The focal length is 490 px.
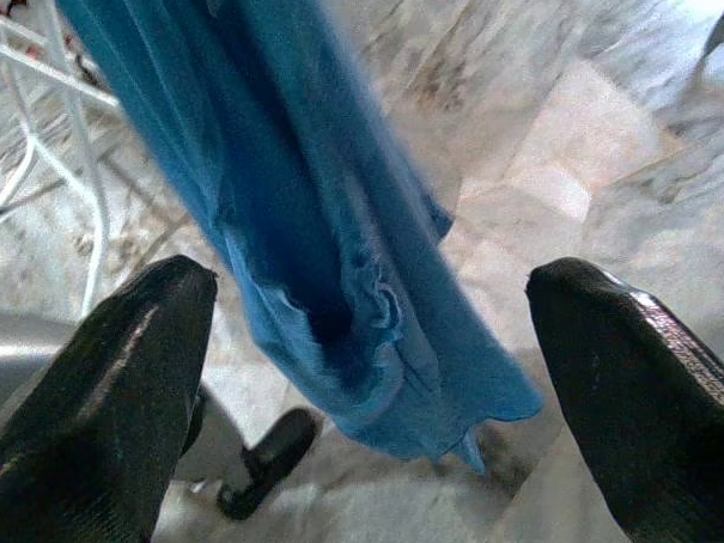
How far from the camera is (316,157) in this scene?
0.125 metres

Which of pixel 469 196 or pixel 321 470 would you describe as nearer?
pixel 321 470

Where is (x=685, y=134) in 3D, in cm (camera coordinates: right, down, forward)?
(61.9, -26.2, 90.7)

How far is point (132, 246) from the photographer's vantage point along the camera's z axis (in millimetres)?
1062

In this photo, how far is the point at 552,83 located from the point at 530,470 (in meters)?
0.795

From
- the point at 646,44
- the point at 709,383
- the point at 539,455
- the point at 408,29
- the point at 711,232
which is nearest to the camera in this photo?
the point at 709,383

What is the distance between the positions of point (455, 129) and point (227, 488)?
802 mm

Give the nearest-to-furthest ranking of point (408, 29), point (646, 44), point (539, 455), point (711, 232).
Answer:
point (539, 455) → point (711, 232) → point (646, 44) → point (408, 29)

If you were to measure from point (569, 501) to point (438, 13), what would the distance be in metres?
1.138

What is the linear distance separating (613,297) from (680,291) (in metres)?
0.843

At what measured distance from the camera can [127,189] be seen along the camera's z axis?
115.8 cm

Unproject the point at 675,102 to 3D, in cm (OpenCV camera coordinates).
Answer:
(62.7, -33.8, 94.6)

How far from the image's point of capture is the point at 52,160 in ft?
3.851

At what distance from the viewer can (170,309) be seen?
0.080m

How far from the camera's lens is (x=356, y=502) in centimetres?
71.7

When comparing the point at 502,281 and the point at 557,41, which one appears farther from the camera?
the point at 557,41

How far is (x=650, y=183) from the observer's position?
875 mm

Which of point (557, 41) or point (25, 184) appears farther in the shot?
point (25, 184)

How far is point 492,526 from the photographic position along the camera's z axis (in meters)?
0.665

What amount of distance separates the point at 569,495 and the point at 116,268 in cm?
95.2

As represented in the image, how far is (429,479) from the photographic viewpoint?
712 millimetres

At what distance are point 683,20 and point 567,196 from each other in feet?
1.792

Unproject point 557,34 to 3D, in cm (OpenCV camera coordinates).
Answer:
(45.3, -55.2, 110.4)
